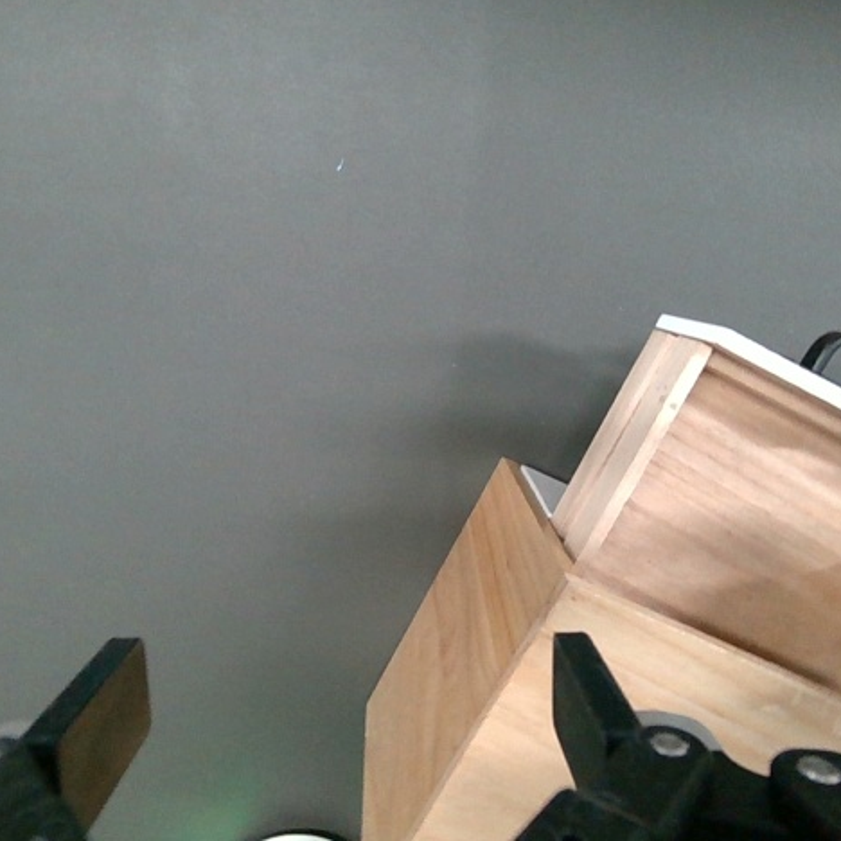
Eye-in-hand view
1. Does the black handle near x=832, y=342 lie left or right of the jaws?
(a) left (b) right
(b) right
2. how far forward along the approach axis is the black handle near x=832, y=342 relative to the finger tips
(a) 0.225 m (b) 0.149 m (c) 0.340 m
(a) 0.225 m
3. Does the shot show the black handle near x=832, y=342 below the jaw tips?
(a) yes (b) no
(b) no
